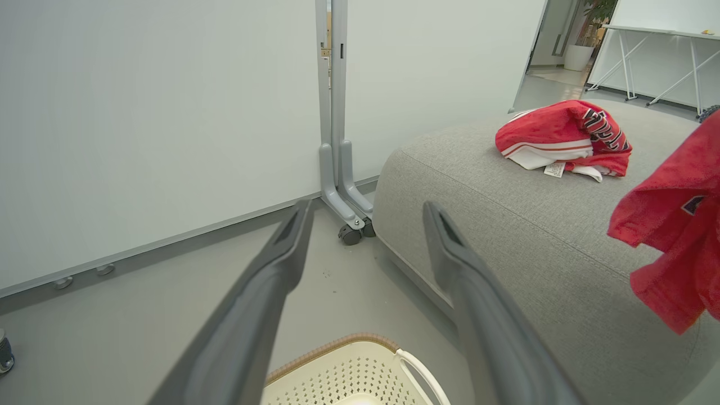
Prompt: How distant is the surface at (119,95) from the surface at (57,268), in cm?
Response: 40.4

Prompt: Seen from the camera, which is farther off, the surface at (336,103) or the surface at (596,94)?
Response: surface at (596,94)

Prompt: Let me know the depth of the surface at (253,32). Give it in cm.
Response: 57.5

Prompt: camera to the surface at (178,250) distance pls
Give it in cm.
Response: 73.6

